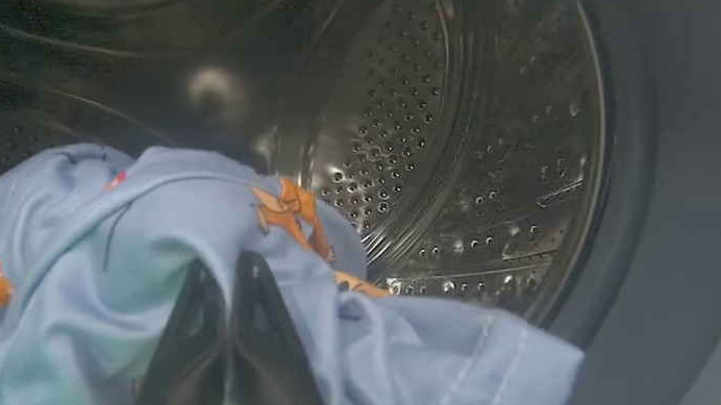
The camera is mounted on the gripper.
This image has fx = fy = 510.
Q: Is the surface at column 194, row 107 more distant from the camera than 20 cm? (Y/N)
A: Y
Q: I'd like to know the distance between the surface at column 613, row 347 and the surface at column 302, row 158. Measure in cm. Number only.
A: 32.1
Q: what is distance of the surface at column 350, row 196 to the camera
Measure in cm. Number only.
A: 50.9
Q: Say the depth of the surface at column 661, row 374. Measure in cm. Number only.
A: 21.0
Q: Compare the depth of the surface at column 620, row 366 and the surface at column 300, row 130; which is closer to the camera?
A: surface at column 620, row 366
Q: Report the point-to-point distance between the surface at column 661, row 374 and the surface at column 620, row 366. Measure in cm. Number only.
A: 1.7
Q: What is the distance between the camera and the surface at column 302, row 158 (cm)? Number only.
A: 49.2
